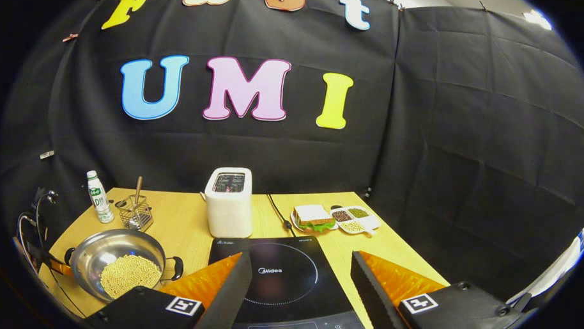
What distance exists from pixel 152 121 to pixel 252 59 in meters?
0.534

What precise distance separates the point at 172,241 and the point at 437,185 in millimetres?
1117

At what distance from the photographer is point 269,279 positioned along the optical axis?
1.152 ft

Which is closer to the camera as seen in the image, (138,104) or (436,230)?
(138,104)

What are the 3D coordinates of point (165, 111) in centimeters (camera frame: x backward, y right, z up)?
(-74.2, -55.1, 26.1)

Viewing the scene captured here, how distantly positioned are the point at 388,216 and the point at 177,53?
1.438m

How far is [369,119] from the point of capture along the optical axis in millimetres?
1022

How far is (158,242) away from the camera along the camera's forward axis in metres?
0.366

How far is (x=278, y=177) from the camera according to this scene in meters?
0.992

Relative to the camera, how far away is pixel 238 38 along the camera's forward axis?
2.357ft

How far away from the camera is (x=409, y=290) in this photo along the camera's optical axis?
0.247 ft

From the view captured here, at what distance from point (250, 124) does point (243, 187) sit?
1.366ft

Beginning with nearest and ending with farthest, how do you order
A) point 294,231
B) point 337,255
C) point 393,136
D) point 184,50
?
point 337,255 < point 294,231 < point 184,50 < point 393,136

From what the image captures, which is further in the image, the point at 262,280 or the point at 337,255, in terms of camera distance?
the point at 337,255

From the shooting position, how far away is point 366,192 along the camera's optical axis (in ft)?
3.904

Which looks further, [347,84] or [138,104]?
[347,84]

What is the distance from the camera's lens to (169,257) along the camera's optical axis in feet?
1.393

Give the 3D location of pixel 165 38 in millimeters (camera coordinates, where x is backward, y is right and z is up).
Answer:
(-610, -571, 632)

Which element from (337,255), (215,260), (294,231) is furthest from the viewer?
(294,231)

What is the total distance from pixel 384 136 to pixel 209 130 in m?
0.922

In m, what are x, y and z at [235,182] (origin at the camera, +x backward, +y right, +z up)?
(-0.588, -0.166, -0.058)

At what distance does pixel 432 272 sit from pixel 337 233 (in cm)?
32.6

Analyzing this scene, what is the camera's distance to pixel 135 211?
1.563ft
